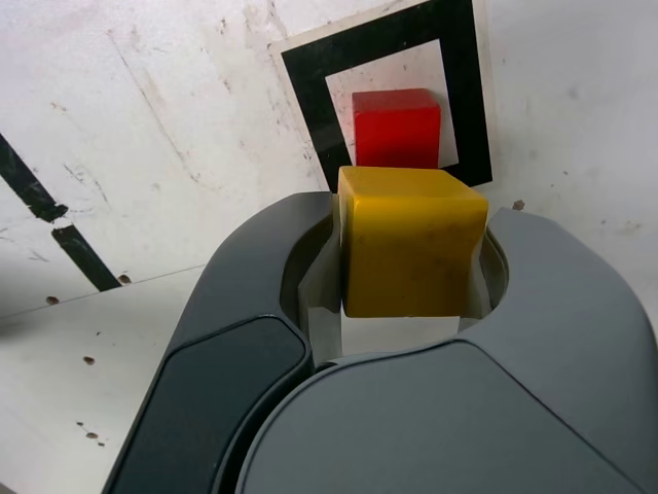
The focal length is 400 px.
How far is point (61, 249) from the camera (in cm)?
27.7
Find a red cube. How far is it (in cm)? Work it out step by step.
Pixel: (396, 128)
Endpoints: (353, 128), (439, 128)
Size in pixels = 439 - 353 = 86 px
Physical size ≈ 4.1 cm
Distance from the camera = focal length * physical size / size in pixels = 400 * 4.1 / 86 = 19.1 cm
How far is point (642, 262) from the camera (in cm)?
27.8
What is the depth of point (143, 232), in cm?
26.8
